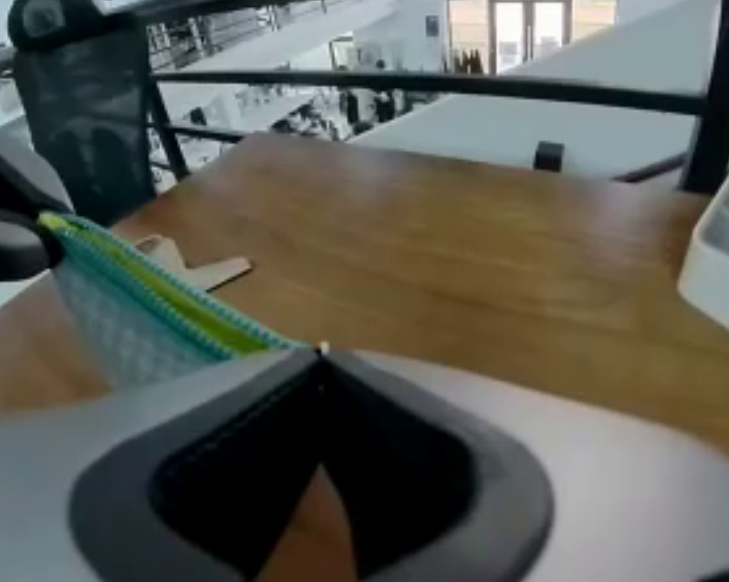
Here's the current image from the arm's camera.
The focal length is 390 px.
- Tell me if pixel (617, 58) is farther away than pixel (145, 173). Reply YES or NO.
= YES
- In terms of depth, which comes first from the camera: the pouch located at (137, 309) or pixel (32, 296)?
= pouch located at (137, 309)
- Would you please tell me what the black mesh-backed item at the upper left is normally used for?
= It is a chair, which is normally used for sitting on.
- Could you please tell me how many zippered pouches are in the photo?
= There is one zippered pouch.
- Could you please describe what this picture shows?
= A dark and grey gripper is in front of a brown wooden table with a teal and lime-green zippered pouch at the left, a flat beige piece behind it, part of a white container at the right edge, and a black mesh chair and dark railings overlooking a bright indoor space beyond.
- Pixel (623, 43) is how far from the camera, in centimeters? Leave out the unit.
= 143
